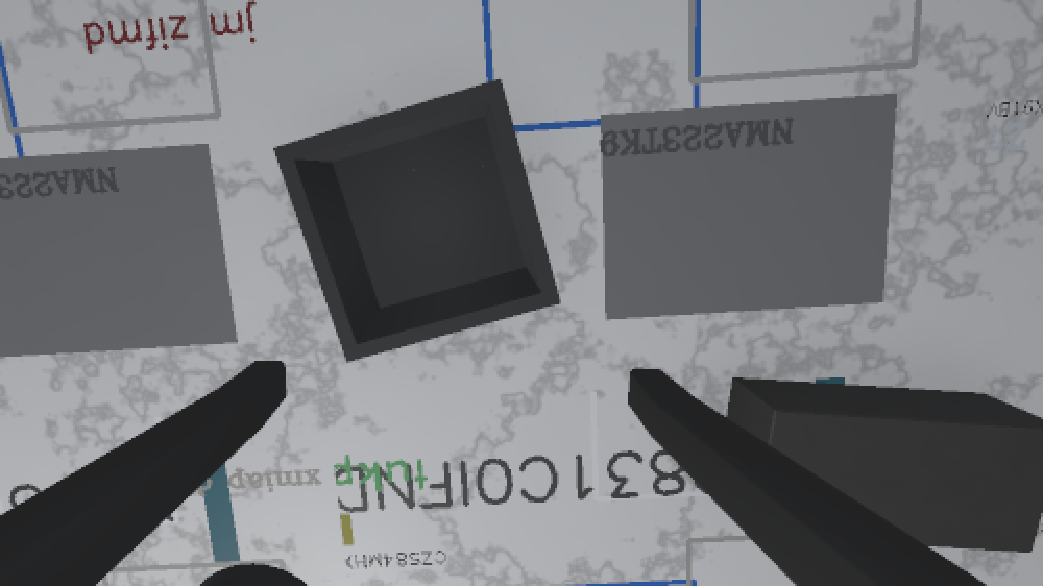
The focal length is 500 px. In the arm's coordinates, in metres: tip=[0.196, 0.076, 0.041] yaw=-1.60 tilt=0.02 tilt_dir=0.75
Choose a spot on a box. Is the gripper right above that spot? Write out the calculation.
Box: pixel (914, 455)
Spot straight below the gripper: (462, 281)
Error right in the picture ≈ 0.221 m
Error up in the picture ≈ -0.072 m
Picture right, in the arm's axes = (cos(yaw), sin(yaw)) = (cos(-1.60), sin(-1.60)) = (-0.029, -1.000)
Picture up, in the arm's axes = (-sin(yaw), cos(yaw)) = (1.000, -0.029)
Move = error right × picture right + error up × picture up = 0.221 × (-0.029, -1.000) + (-0.072) × (1.000, -0.029) = (-0.078, -0.219) m
New position = tip + move = (0.196, 0.076) + (-0.078, -0.219) = (0.118, -0.143) m
Length of the move = √((-0.078)² + (-0.219)²) = 0.232 m
Lined up (within 0.02 m)? 0.232 ≥ 0.02, so no
